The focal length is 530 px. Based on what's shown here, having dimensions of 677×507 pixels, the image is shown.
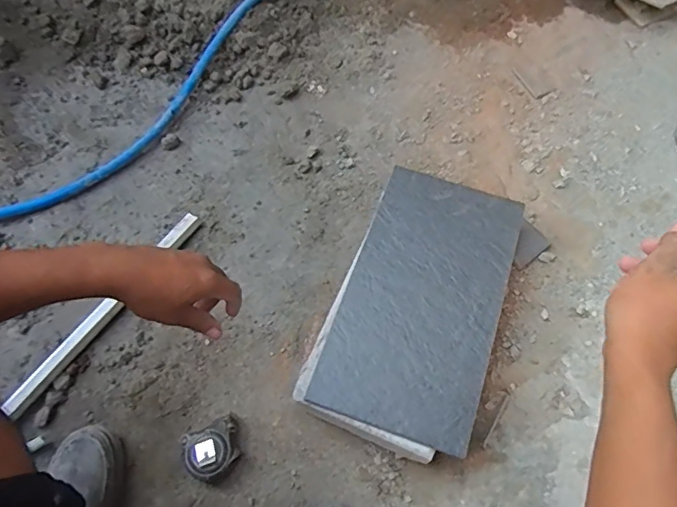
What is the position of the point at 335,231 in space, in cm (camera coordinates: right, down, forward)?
(-0.5, -3.8, 92.2)

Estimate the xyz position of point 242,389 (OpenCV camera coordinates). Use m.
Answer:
(-0.142, 0.202, 0.788)

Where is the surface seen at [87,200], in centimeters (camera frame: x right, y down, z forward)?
(-44.5, -9.4, 93.9)

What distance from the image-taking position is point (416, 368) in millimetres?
717

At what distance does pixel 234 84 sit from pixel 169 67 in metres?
0.14

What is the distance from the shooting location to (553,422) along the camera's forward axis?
752 millimetres

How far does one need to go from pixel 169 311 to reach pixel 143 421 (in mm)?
377

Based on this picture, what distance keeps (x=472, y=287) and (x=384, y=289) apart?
0.13 metres

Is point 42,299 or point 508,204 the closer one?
point 42,299

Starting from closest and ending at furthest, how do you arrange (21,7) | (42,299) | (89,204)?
(42,299), (89,204), (21,7)

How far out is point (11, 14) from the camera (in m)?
1.14

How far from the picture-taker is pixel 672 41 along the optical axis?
1.08 m

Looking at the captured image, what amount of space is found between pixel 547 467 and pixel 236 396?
449 millimetres

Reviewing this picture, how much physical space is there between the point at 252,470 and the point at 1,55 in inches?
38.27

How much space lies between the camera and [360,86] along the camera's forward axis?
1.07 meters

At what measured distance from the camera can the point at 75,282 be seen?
43.8 cm

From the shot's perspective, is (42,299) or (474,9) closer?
(42,299)

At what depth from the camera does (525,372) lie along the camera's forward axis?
79.0 centimetres

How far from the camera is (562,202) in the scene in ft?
3.00

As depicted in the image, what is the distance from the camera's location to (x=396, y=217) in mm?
829

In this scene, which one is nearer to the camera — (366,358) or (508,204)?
(366,358)

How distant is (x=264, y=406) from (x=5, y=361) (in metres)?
0.42

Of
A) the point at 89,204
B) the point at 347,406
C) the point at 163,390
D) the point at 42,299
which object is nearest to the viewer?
the point at 42,299
